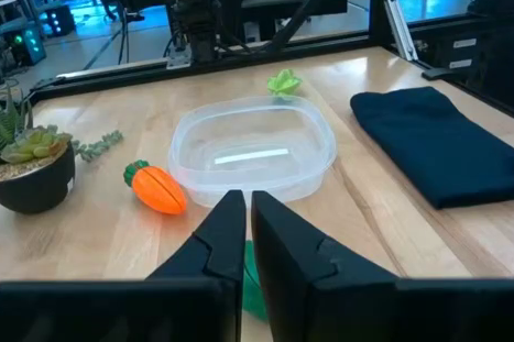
Moving the carrot over to the spiky potted plant requires a horizontal shift in the frame to the left.
To sit at the horizontal centre of the frame, the small grey-green sprig should move right.
